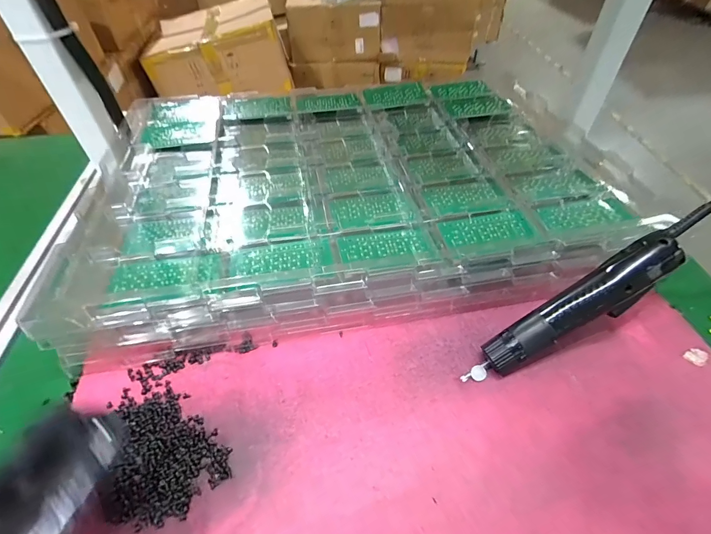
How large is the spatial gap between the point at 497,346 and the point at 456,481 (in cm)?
12.3

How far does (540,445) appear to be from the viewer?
325 millimetres

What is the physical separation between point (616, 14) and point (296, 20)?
1948 millimetres

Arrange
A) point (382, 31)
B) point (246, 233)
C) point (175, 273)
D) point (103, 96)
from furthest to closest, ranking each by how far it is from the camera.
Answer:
point (382, 31)
point (103, 96)
point (246, 233)
point (175, 273)

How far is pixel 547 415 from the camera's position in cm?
33.9

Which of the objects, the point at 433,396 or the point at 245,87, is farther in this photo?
the point at 245,87

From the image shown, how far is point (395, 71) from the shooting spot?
7.322 ft

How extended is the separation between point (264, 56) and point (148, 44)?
0.493 meters

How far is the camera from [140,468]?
0.302 metres

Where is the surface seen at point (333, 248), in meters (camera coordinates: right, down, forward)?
(-0.024, -0.020, 0.405)

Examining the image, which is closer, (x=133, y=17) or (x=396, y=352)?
(x=396, y=352)

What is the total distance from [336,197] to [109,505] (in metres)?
0.368

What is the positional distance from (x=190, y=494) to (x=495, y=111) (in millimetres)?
630

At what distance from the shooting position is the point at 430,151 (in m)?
0.542

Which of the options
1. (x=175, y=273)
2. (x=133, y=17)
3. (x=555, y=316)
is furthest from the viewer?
(x=133, y=17)

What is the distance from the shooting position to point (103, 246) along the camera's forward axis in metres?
0.400

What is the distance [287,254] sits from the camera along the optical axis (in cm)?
39.9

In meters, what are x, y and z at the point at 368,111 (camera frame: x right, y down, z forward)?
(0.021, -0.250, 0.600)

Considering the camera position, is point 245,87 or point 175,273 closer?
point 175,273

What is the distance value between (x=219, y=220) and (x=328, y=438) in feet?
0.881

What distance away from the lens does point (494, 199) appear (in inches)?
17.97

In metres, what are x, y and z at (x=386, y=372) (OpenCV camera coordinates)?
(0.031, 0.103, 0.366)

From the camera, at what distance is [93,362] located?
0.375 metres
